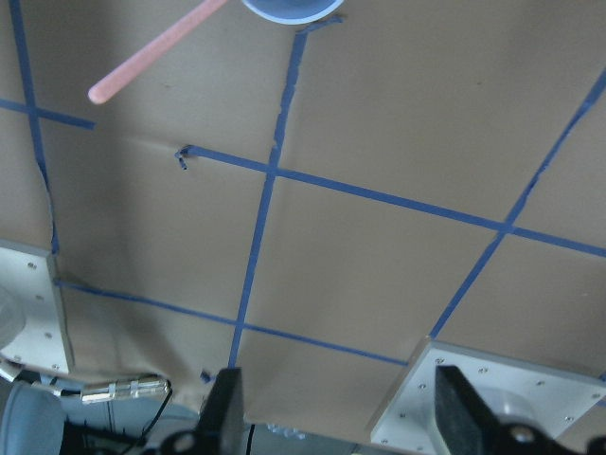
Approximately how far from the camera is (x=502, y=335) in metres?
0.543

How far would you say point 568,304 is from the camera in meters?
0.501

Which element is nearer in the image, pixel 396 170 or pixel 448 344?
pixel 396 170

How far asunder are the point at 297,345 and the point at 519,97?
1.318 feet

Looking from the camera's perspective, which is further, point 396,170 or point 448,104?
point 396,170

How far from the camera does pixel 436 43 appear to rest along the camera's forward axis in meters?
0.348

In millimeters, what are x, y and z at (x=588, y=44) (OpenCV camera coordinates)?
(218, -141, 336)

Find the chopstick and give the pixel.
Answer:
[156,53]

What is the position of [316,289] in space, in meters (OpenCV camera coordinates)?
(0.014, 0.075, 0.530)

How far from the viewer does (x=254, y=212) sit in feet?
1.544

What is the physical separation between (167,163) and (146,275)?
0.171 metres

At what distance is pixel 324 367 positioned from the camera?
622 millimetres

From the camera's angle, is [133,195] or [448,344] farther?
[448,344]

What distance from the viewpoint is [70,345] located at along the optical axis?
657mm

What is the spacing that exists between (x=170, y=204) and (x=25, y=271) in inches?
9.36

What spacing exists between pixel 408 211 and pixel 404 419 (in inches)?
14.61

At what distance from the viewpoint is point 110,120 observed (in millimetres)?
423

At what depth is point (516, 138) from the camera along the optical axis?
0.389 m
